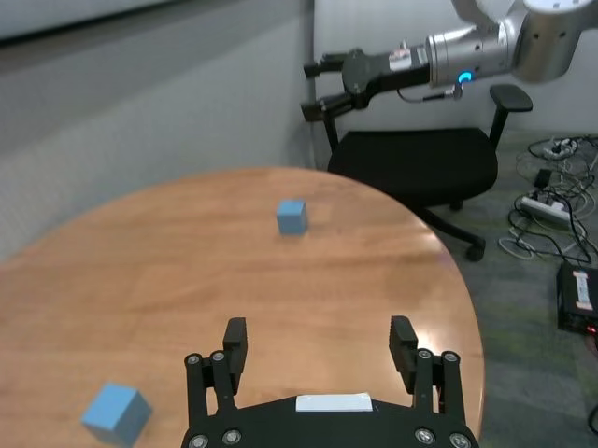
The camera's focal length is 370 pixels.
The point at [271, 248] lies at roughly 0.426 m from the camera.
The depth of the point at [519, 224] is 1.514 m.
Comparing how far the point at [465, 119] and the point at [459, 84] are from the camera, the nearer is the point at [459, 84].
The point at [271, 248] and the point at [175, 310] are 0.124 m apart.
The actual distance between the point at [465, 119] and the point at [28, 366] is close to 1.417 m.
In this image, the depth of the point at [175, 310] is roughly 0.372 m.
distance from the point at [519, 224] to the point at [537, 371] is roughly 0.699 m
